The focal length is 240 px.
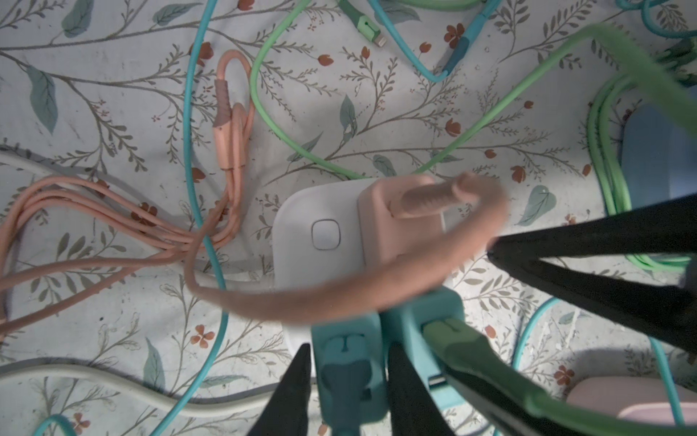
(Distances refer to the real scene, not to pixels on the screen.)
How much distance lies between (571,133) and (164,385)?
319 mm

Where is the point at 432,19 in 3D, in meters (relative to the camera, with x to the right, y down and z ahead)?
(0.059, -0.129, 0.170)

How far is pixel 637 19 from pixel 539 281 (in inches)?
8.83

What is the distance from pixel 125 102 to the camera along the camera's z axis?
155 mm

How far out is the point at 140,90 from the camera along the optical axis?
0.511ft

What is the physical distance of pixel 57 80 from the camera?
0.500ft

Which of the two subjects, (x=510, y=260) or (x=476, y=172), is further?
(x=476, y=172)

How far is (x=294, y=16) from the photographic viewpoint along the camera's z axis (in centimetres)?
15.4

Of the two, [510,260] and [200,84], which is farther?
[200,84]

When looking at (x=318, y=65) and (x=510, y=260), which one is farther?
(x=318, y=65)

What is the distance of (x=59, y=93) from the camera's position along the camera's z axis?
0.499 ft

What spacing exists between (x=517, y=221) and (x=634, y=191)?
7.8 centimetres

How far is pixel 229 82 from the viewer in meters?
0.16

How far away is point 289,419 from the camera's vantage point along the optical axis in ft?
0.20

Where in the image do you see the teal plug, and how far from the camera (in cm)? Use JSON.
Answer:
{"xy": [367, 377], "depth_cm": 7.0}

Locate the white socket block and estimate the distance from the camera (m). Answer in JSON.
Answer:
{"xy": [320, 233], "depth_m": 0.124}

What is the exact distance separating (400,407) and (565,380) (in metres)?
0.18

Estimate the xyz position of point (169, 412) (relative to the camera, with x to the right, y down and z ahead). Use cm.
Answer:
(-10.5, 10.6, 14.3)

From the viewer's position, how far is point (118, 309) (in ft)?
0.50
